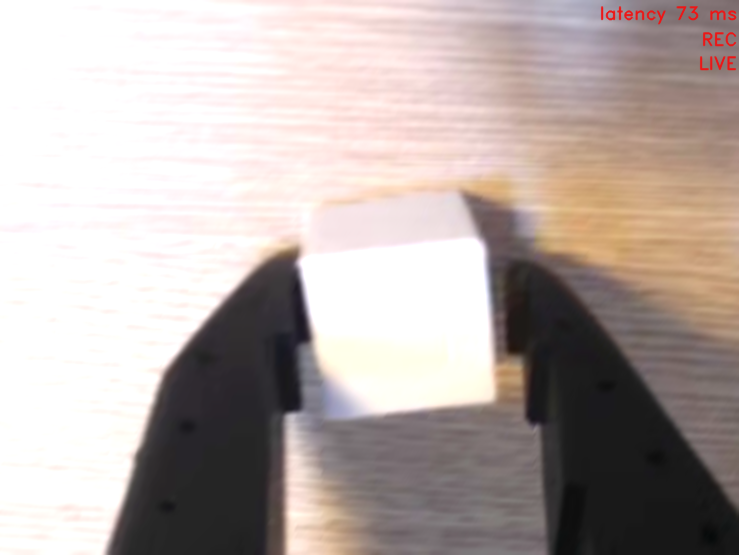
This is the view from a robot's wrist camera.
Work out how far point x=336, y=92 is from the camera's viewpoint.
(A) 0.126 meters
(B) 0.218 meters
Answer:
(A)
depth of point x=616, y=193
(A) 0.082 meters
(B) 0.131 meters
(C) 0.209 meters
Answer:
(B)
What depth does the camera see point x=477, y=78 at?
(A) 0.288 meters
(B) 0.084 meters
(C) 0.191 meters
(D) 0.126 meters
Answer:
(D)
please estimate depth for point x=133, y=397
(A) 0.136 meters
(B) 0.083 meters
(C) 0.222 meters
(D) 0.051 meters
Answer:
(A)
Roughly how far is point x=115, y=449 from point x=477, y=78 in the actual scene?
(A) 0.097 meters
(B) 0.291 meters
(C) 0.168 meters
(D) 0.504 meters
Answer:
(A)
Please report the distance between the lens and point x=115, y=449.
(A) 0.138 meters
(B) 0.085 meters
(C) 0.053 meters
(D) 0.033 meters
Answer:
(A)
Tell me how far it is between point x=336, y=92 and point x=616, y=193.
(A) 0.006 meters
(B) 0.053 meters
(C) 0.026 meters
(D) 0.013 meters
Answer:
(B)
